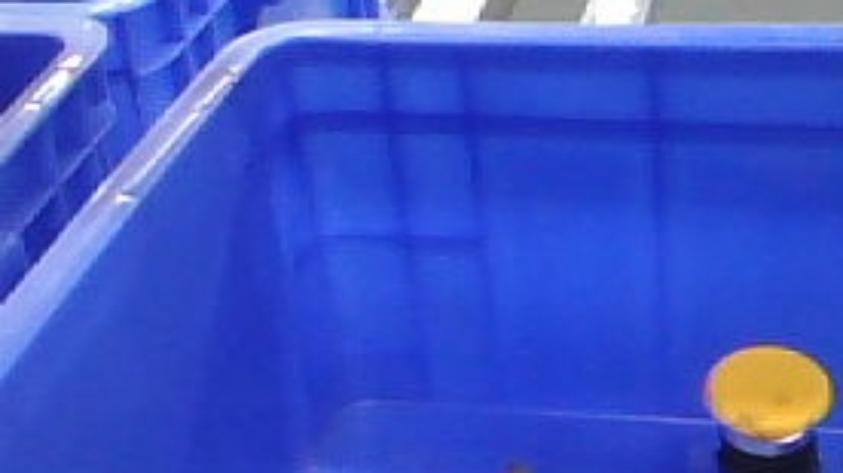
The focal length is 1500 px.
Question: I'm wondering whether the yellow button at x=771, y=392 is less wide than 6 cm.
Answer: Yes

